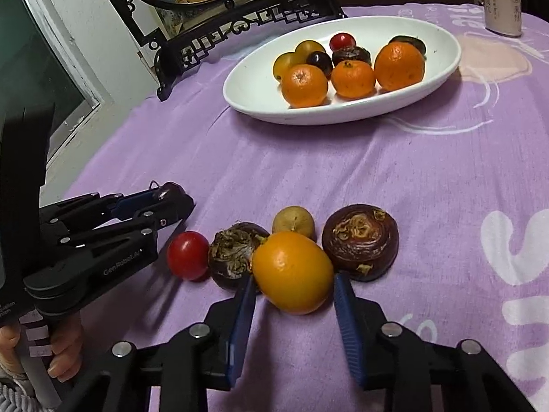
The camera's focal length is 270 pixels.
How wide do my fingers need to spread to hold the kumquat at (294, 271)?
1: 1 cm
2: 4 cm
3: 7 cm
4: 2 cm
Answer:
2: 4 cm
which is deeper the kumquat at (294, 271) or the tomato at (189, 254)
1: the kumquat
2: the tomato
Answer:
2: the tomato
